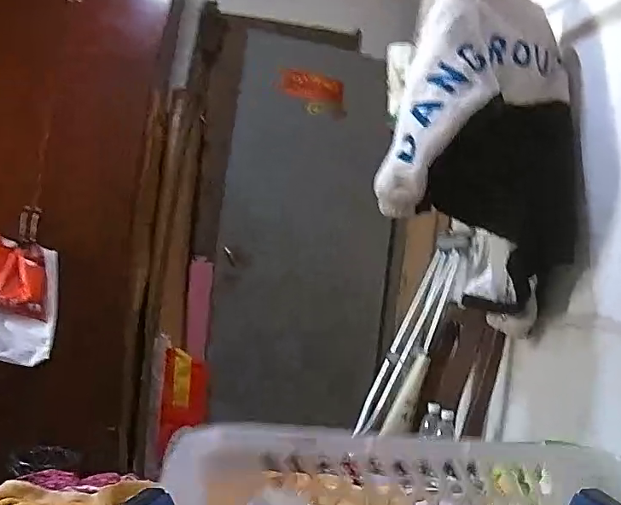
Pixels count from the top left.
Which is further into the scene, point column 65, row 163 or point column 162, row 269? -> point column 162, row 269
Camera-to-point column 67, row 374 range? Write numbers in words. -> seven feet
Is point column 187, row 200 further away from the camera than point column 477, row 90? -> yes
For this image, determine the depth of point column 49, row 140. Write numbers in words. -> seven feet
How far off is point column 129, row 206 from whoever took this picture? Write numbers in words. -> eight feet
